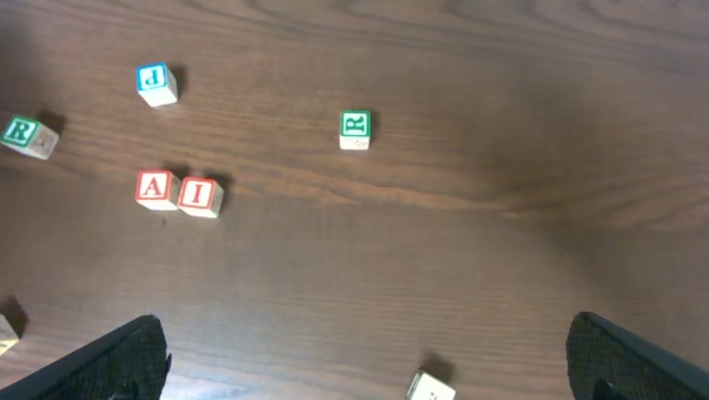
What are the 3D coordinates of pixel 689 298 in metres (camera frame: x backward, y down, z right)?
(-0.400, 0.098, 0.331)

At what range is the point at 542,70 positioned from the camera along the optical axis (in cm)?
47.1

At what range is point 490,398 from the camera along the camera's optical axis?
0.373 meters

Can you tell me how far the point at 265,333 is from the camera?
15.17 inches

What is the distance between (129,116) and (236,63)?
12.9cm

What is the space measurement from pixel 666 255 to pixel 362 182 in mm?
318

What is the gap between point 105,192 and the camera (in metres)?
0.421

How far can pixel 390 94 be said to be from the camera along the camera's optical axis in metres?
0.458

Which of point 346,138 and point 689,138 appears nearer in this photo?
point 346,138

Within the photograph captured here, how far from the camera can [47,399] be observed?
0.208 feet

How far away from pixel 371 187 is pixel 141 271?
23.8cm

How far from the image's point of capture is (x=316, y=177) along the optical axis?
429 millimetres

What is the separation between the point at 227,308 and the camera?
391mm

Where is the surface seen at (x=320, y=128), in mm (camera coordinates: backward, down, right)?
(-445, -77, -37)

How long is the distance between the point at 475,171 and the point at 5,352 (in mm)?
478

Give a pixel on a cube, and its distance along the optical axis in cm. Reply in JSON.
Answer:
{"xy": [154, 187], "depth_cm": 39.2}

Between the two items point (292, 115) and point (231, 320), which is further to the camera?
point (292, 115)

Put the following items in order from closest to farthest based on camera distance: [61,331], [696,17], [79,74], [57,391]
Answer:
[57,391] < [61,331] < [79,74] < [696,17]
